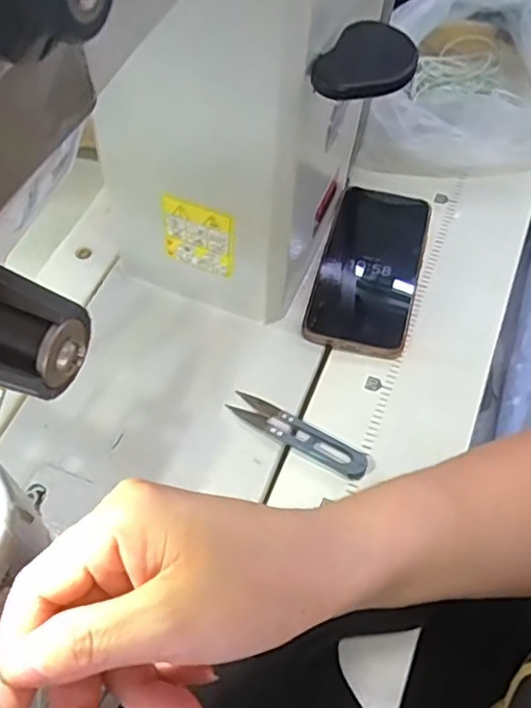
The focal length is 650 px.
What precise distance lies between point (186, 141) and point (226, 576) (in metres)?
0.25

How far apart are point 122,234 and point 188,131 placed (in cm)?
12.4

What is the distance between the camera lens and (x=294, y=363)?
472 millimetres

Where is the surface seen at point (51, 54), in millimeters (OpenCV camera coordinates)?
(-43, -60, 137)

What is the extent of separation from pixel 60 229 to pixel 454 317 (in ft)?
1.14

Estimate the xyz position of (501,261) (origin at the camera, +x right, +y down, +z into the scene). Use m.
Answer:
(0.194, -0.075, 0.538)

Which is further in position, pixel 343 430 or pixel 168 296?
pixel 168 296

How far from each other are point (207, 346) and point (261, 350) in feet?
0.13

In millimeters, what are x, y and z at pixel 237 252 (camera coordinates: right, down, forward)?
(-19, -67, 435)

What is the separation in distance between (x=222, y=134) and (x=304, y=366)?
0.579ft

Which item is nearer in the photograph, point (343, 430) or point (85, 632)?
point (85, 632)

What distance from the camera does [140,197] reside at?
426 millimetres

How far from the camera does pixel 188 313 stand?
1.617 ft

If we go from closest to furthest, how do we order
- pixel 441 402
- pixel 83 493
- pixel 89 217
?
pixel 83 493 < pixel 441 402 < pixel 89 217

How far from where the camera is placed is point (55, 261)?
51.5cm

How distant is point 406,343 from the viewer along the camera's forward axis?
1.585ft

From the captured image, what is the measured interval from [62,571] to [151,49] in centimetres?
25.4

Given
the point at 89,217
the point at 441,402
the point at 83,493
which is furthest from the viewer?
the point at 89,217

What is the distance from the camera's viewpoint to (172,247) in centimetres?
45.2

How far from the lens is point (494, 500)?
279 millimetres

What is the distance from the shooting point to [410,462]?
16.91 inches

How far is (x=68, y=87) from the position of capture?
14.2 cm

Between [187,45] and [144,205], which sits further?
[144,205]
